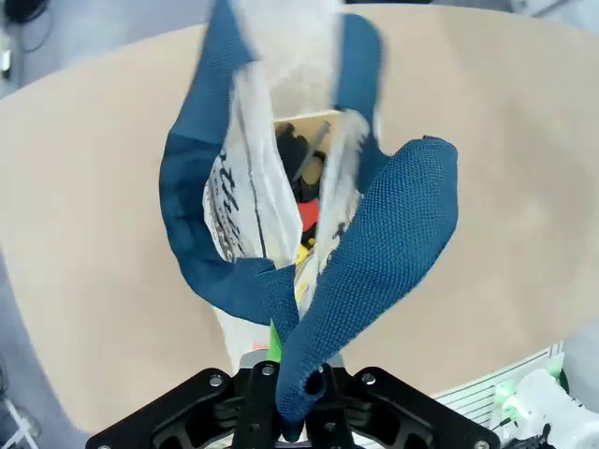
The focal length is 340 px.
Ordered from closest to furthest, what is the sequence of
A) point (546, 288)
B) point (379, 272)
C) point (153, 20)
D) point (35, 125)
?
point (379, 272), point (35, 125), point (546, 288), point (153, 20)

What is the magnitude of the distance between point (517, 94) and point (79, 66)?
63.9 cm

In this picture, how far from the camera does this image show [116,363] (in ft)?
1.430

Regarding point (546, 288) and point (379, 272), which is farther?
point (546, 288)

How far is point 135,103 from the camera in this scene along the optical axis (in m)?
0.381

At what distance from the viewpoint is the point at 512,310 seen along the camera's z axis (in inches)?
18.49

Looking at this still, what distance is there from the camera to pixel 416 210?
0.284 ft

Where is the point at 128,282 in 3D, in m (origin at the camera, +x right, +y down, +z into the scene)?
(-0.230, 0.073, 0.417)

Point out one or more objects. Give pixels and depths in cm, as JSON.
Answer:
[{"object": "navy handle", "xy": [374, 253], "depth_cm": 8.8}]

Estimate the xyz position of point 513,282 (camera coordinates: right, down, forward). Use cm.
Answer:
(34.0, 8.5, 46.1)

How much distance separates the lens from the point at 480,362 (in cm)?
48.1

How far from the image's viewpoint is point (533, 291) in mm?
468

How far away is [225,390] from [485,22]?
0.559 m

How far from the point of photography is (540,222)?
0.449 metres

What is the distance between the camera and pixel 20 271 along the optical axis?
15.63 inches

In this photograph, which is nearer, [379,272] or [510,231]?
[379,272]

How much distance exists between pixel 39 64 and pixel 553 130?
1.742 meters

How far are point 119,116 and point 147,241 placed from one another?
0.554ft
